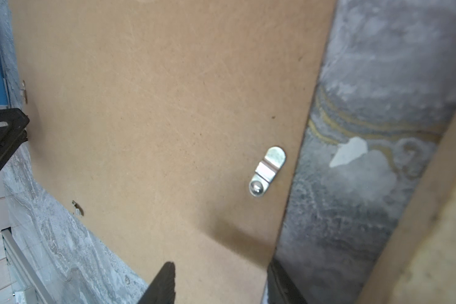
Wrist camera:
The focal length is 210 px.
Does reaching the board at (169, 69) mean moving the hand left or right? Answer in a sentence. From the hand's current position, the board at (169, 69) is to the left.
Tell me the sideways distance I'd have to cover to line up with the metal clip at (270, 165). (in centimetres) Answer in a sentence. The arm's lateral step to align the jaws with the metal clip at (270, 165) is 2.2 centimetres to the right.
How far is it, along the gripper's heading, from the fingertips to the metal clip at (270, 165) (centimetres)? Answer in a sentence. For the fingertips to be even with the metal clip at (270, 165), the arm must advance 1.4 centimetres.
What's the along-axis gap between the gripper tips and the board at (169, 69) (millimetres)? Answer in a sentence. The board at (169, 69) lies ahead of the gripper tips, along the gripper axis, by 48 millimetres.
